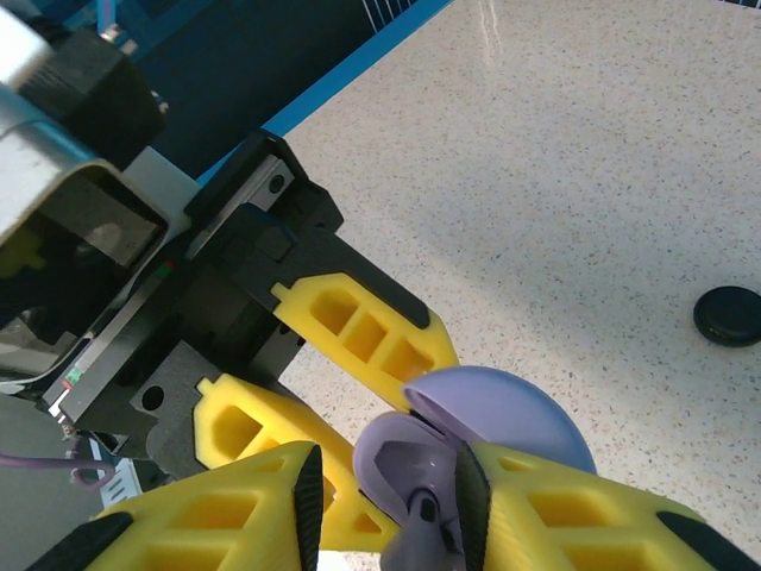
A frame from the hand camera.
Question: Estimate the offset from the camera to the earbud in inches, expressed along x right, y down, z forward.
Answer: (0.4, 1.9, 3.7)

